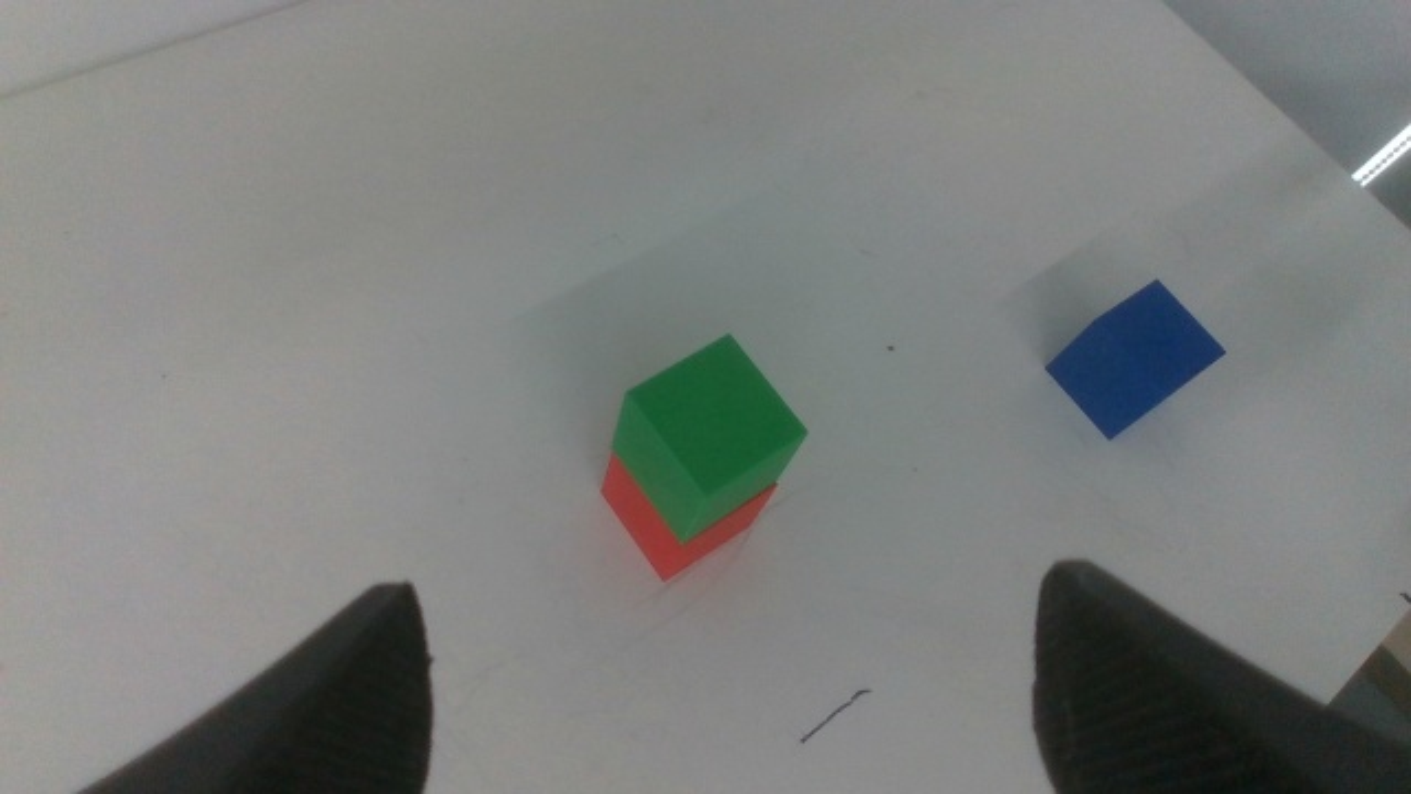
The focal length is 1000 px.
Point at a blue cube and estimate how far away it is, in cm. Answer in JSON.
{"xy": [1132, 360], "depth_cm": 48.8}
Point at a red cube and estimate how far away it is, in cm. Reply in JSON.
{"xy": [660, 523], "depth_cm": 40.6}
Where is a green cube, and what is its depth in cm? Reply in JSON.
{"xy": [711, 426], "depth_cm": 35.5}
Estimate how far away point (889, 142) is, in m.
0.617
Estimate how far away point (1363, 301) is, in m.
0.605
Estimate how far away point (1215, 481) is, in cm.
52.2
